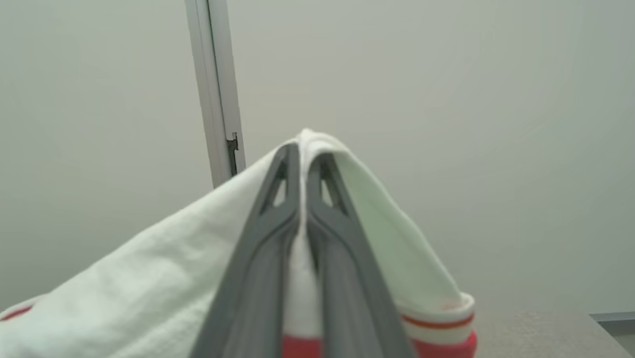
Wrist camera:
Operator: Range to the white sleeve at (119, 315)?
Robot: Roughly 10.7 centimeters.
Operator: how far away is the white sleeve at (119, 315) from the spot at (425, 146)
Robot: roughly 66.5 centimeters
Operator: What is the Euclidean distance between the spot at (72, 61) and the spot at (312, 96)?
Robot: Roughly 43.1 centimeters in a straight line.
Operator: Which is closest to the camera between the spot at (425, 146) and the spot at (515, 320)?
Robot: Closer: the spot at (515, 320)
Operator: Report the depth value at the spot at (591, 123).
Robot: That's 69.2 centimeters.
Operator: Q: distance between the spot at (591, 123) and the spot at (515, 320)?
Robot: I get 45.0 centimeters.
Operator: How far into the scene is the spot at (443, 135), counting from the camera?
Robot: Close to 70.6 centimeters.
